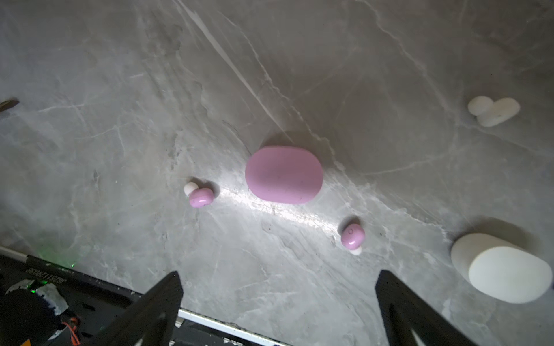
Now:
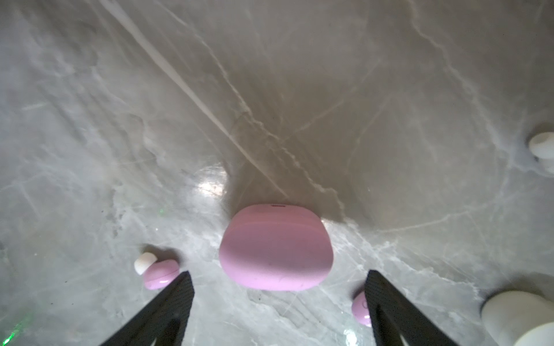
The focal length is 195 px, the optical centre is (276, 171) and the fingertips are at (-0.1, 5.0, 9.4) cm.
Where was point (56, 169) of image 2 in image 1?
[142, 118]
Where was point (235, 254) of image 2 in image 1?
[254, 173]
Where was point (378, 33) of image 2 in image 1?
[355, 29]
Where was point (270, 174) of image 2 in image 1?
[282, 125]
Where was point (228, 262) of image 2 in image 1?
[250, 178]
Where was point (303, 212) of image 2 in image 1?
[305, 151]
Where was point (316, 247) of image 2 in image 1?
[312, 170]
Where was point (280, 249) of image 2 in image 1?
[286, 170]
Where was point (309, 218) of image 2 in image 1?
[309, 153]
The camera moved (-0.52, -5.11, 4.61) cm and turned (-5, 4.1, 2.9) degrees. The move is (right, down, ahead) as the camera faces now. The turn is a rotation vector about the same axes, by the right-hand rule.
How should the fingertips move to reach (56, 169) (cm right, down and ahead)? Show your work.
Match in image 1: (142, 118)
Lens distortion: small
Corrected for the turn = (142, 118) rotated by (5, -4.1, -2.9) degrees = (113, 104)
Parallax in y = 104 − 169 = -65 px
Pixels from centre = 104 − 171 = -67 px
Depth = (focal length × move down − pixels from centre × move ahead) ÷ parallax = (195 × (-5.11) − (-67) × 4.61) ÷ (-65) = (-996.45 − (-308.87)) ÷ (-65) = -687.58 ÷ (-65) = 10.6 cm
Right of the camera = (x − centre x) × depth ÷ focal length = (56 − 276) × 10.6 ÷ 195 = -12.0 cm
Down from the camera = (y − centre y) × depth ÷ focal length = (169 − 171) × 10.6 ÷ 195 = -0.1 cm
Offset = (right, down, depth) − fingertips = (-12.0, -0.1, 10.6) − (-0.1, 5.0, 9.4) = (-11.9, -5.1, 1.2) cm
If I closed now, would that point be between the fingertips? no
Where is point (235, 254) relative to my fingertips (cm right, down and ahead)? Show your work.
Match in image 1: (254, 173)
Lens distortion: small
Corrected for the turn = (254, 173) rotated by (5, -4.1, -2.9) degrees = (239, 157)
Parallax in y = 157 − 254 = -97 px
Pixels from centre = 157 − 171 = -14 px
Depth = (focal length × move down − pixels from centre × move ahead) ÷ parallax = (195 × (-5.11) − (-14) × 4.61) ÷ (-97) = (-996.45 − (-64.54)) ÷ (-97) = -931.91 ÷ (-97) = 9.6 cm
Right of the camera ≈ -2.0 cm
Down from the camera ≈ 3.8 cm
Offset = (right, down, depth) − fingertips = (-2.0, 3.8, 9.6) − (-0.1, 5.0, 9.4) = (-1.9, -1.2, 0.2) cm
If I closed now, would that point be between the fingertips? maybe
